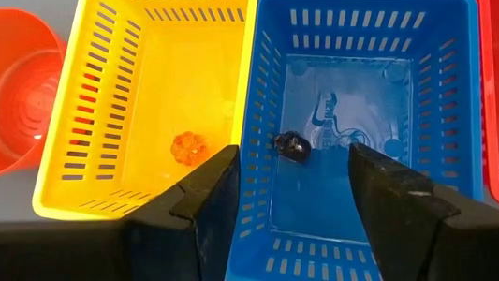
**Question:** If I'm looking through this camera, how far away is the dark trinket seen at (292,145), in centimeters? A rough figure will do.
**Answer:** 19 cm

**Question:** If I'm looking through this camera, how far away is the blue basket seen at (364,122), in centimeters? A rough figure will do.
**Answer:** 20 cm

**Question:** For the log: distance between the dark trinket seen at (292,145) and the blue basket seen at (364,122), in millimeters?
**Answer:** 51 mm

